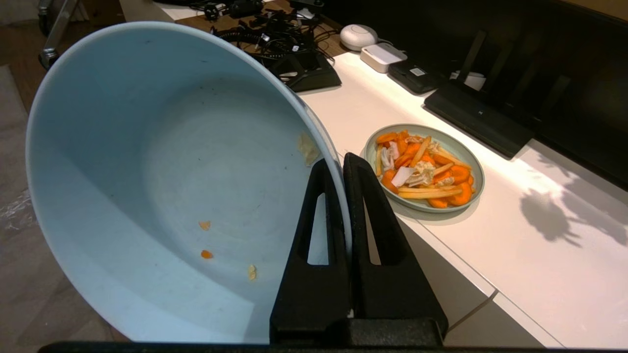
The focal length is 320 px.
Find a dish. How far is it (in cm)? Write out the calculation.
Position in the image: (458, 194)
Opposite edges: (366, 145), (481, 191)
Apparent size = sqrt((481 - 366)^2 + (191 - 145)^2) = 124 px
Physical size ≈ 20.0 cm
Distance = focal length * physical size / apparent size = 320 * 20.0 / 124 = 51.6 cm
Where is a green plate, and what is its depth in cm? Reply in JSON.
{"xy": [450, 143], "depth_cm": 56.9}
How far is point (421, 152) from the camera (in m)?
0.518
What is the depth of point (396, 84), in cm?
72.7
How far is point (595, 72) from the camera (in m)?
0.534
